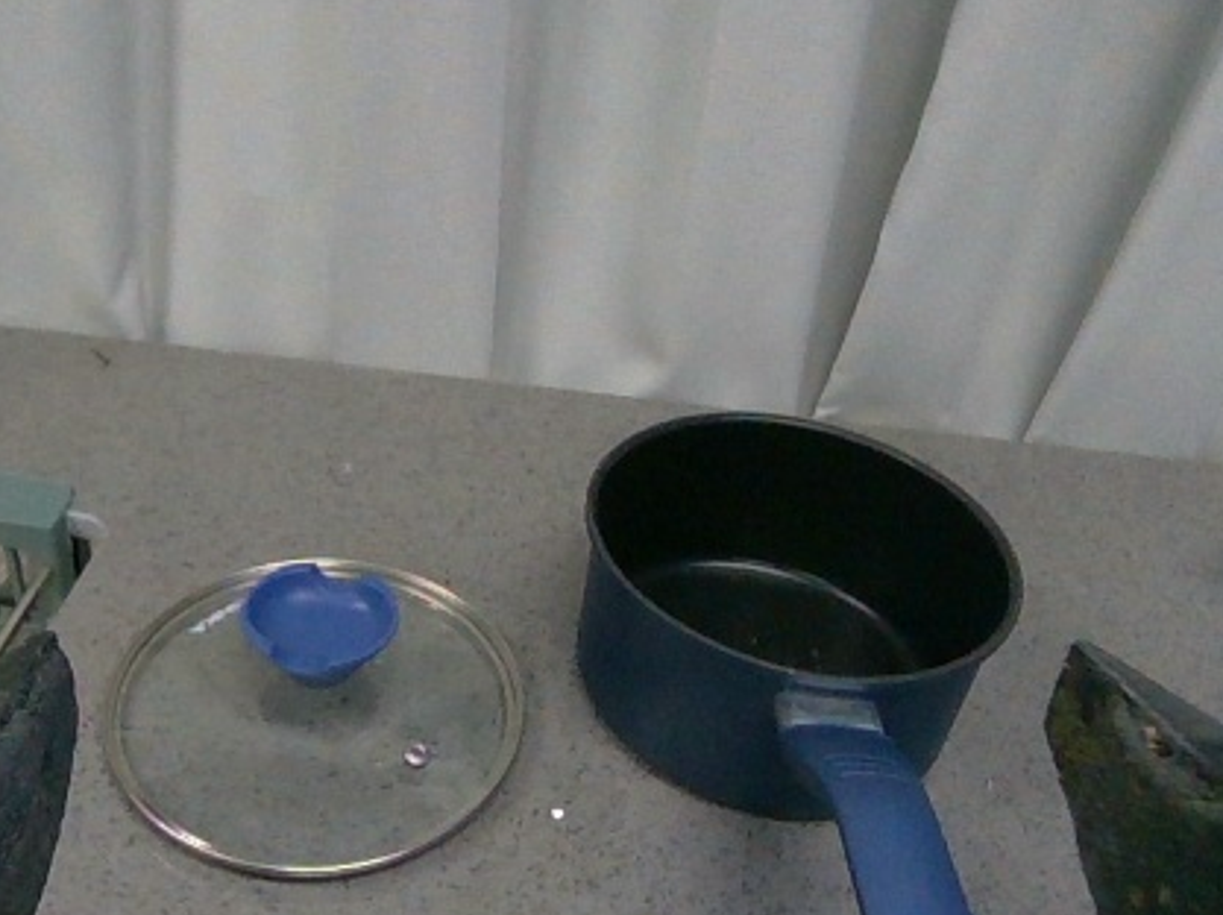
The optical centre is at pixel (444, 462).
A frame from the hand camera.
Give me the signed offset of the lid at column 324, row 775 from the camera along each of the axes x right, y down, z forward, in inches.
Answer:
(-1.8, 4.7, 17.8)
